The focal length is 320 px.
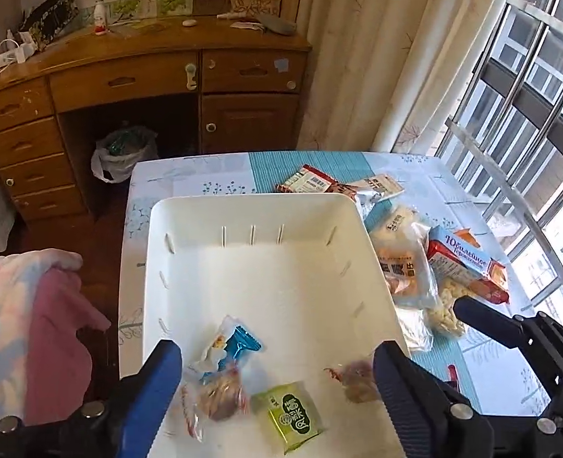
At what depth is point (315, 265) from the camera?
43.1 centimetres

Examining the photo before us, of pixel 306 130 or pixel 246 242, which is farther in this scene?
pixel 306 130

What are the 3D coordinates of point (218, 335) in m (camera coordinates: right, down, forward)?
(-0.069, 0.115, 0.333)

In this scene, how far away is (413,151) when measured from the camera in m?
0.67

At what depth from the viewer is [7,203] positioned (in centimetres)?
100.4

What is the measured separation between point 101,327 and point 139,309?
1.422ft

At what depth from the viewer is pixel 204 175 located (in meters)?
0.53

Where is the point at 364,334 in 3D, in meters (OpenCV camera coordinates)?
(0.098, 0.120, 0.351)

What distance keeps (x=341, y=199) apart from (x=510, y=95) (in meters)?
0.52

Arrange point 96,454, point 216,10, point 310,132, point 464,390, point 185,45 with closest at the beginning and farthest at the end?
point 96,454, point 464,390, point 185,45, point 310,132, point 216,10

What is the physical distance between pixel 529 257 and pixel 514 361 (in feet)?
0.91

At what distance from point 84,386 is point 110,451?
0.68m

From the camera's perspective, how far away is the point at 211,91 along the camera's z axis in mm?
956

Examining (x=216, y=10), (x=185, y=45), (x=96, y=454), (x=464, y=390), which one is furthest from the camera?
(x=216, y=10)

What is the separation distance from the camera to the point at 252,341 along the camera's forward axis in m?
0.33

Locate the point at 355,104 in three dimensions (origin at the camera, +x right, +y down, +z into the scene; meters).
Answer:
(0.158, -0.268, 0.642)

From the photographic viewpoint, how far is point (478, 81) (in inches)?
24.41

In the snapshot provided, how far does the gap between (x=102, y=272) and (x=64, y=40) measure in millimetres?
948

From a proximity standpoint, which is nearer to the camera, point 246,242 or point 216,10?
point 246,242

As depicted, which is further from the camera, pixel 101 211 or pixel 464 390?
pixel 101 211

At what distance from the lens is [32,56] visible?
0.79m

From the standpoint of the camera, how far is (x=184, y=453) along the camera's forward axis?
0.25 metres

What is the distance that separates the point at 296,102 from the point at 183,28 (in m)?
0.48
